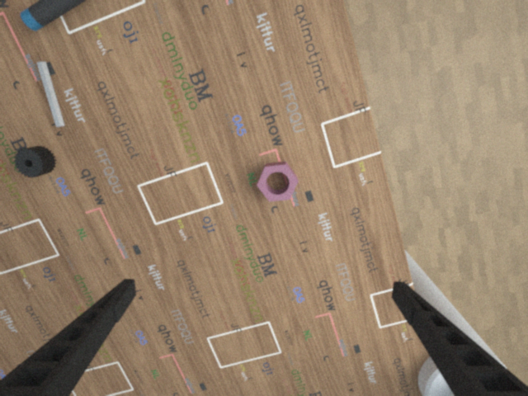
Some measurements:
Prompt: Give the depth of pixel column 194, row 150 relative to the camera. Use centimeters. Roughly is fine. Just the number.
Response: 30

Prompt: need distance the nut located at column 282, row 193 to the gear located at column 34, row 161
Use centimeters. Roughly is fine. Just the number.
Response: 22

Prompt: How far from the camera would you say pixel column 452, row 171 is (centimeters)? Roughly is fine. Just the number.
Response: 95

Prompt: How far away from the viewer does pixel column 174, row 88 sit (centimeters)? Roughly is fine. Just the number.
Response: 29

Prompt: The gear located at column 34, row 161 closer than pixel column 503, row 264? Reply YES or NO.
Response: YES.

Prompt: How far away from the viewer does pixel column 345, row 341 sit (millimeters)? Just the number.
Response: 355

